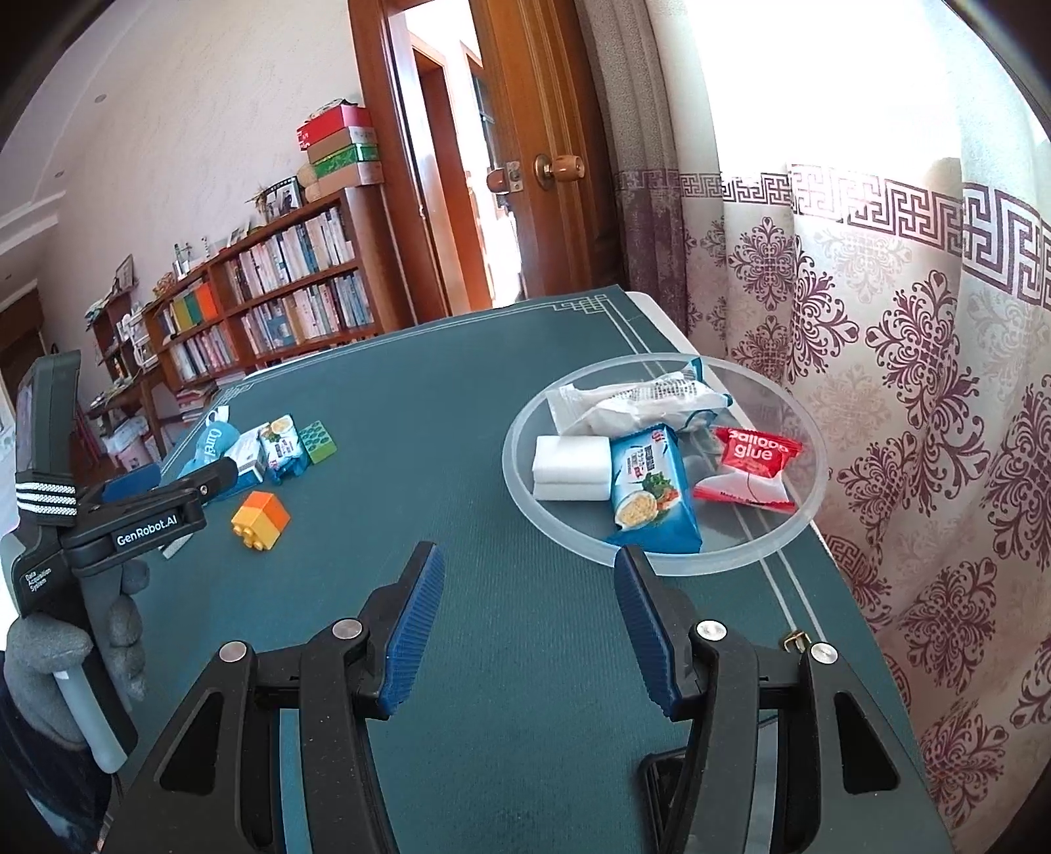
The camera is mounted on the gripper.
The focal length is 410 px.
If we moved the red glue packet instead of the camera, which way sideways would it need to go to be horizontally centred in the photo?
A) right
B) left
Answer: B
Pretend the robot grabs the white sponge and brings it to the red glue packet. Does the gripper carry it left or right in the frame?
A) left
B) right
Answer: B
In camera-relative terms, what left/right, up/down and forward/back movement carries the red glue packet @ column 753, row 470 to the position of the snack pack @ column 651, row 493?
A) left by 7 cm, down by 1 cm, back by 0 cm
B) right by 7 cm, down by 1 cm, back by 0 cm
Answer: A
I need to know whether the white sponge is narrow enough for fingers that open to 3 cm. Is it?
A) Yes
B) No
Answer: B
